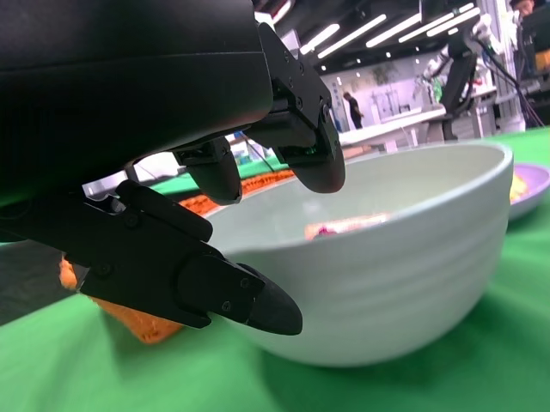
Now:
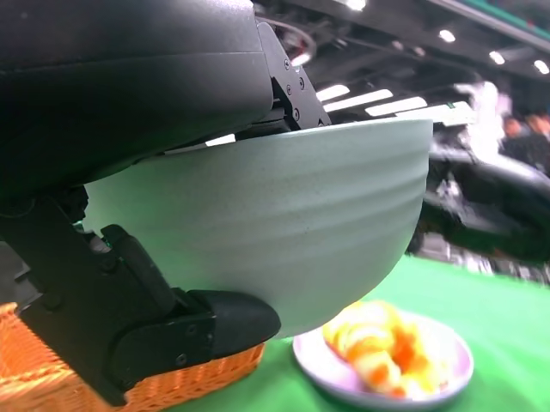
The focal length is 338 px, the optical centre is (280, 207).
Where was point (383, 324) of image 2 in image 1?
hidden
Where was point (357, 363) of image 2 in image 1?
hidden
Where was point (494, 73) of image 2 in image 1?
out of view
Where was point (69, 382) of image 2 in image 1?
hidden
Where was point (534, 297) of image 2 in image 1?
out of view
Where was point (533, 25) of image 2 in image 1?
out of view
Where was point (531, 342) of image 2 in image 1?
out of view
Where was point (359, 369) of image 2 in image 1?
hidden
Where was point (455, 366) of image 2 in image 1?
[532, 187]
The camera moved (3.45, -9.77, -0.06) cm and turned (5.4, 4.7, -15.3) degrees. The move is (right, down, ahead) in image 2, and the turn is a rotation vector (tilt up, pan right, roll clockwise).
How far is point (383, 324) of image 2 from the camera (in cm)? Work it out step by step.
In image 1: hidden, so can't triangulate
Estimated depth ≈ 38.0 cm
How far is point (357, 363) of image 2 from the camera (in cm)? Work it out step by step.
In image 1: hidden, so can't triangulate
Estimated depth ≈ 35.7 cm
